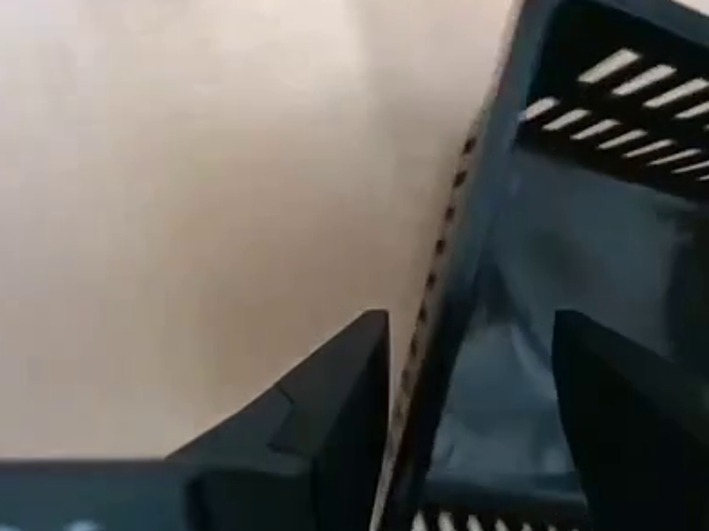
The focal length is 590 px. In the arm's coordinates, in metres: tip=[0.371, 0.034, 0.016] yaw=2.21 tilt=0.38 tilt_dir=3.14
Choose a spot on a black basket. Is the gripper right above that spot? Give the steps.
Black basket: at (704, 185)
Spot straight below the gripper: (437, 319)
Gap right in the picture ~ 0.072 m
Gap up in the picture ~ 0.033 m
Picture right, in the arm's axes = (cos(yaw), sin(yaw)) = (cos(2.21), sin(2.21)) = (-0.597, 0.803)
Picture up, in the arm's axes = (-sin(yaw), cos(yaw)) = (-0.803, -0.597)
Move = gap right * picture right + gap up * picture up = 0.072 * (-0.597, 0.803) + 0.033 * (-0.803, -0.597) = (-0.069, 0.038) m
Goal = tip + move = (0.371, 0.034) + (-0.069, 0.038) = (0.302, 0.072) m
Length of the move = sqrt((-0.069)**2 + 0.038**2) = 0.079 m
Lined up (within 0.02 m)? 0.079 >= 0.02, so no
